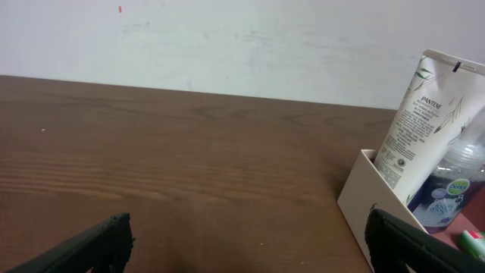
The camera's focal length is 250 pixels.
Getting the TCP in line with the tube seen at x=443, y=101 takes 18cm to the right and 1cm up.
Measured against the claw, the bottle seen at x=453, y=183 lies right.
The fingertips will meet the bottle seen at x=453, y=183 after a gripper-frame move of 23cm to the right, 9cm down and 15cm forward.
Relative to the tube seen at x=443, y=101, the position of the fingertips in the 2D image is lower.
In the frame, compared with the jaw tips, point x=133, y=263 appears lower.
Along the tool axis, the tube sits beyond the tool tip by 14cm.
